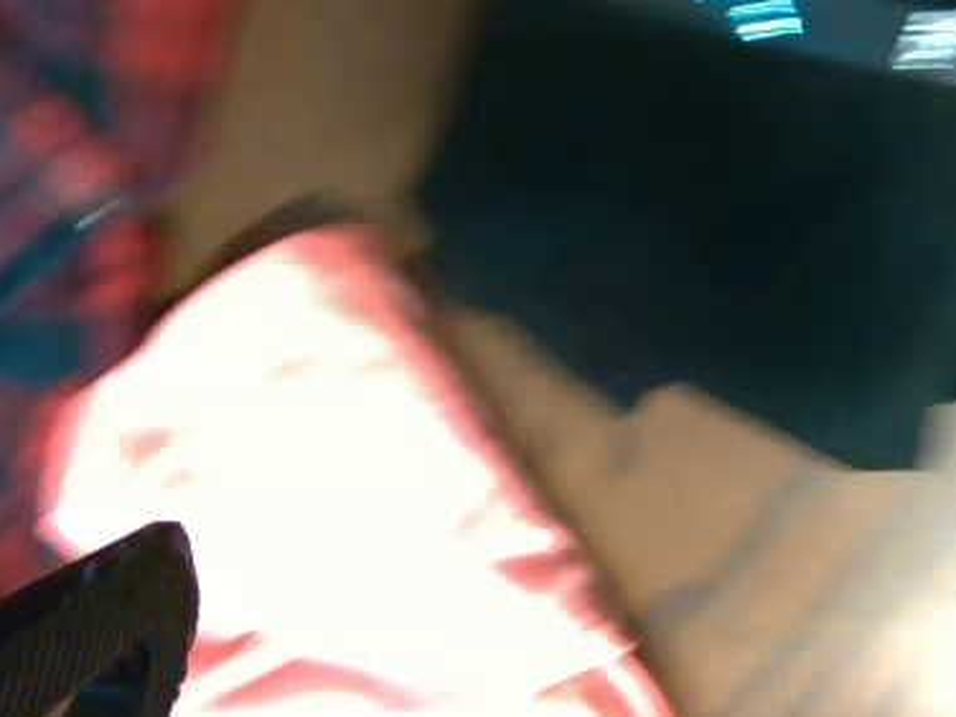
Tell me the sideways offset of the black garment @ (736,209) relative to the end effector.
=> Right 2.9 centimeters
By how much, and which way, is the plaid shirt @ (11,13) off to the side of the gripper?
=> Left 17.2 centimeters
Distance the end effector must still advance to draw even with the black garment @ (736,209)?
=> 9.9 centimeters
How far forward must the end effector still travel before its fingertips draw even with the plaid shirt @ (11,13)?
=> 17.6 centimeters
